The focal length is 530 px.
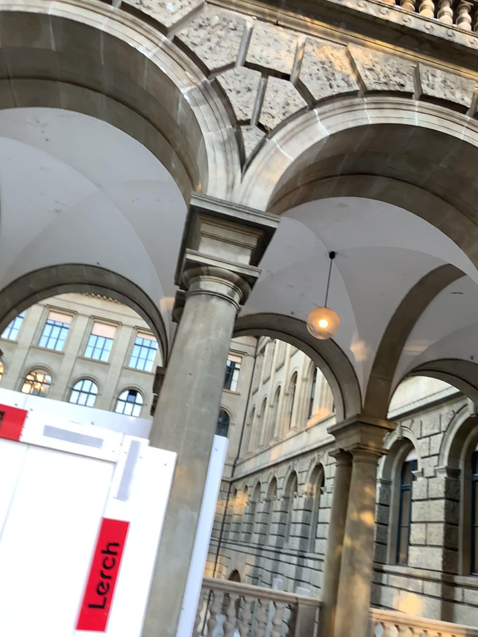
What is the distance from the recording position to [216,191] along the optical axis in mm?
3670

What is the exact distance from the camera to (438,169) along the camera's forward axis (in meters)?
4.63

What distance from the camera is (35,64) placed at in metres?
4.43

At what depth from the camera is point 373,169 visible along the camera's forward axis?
15.8 feet

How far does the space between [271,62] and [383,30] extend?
1157 millimetres

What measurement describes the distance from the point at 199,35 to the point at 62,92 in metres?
1.43

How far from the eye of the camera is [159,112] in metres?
4.43

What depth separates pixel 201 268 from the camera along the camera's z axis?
11.3 ft

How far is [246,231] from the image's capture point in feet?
11.7

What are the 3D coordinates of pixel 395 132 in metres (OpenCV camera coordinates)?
(1.29, -1.48, 4.35)

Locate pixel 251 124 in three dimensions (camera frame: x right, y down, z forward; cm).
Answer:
(10, -139, 393)

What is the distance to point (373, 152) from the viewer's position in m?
4.57

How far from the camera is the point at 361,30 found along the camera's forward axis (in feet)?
14.8

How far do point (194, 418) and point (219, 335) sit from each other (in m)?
0.52

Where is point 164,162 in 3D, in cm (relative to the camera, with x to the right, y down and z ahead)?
(-67, -136, 480)

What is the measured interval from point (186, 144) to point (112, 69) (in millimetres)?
836

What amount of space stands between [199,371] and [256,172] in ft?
5.09
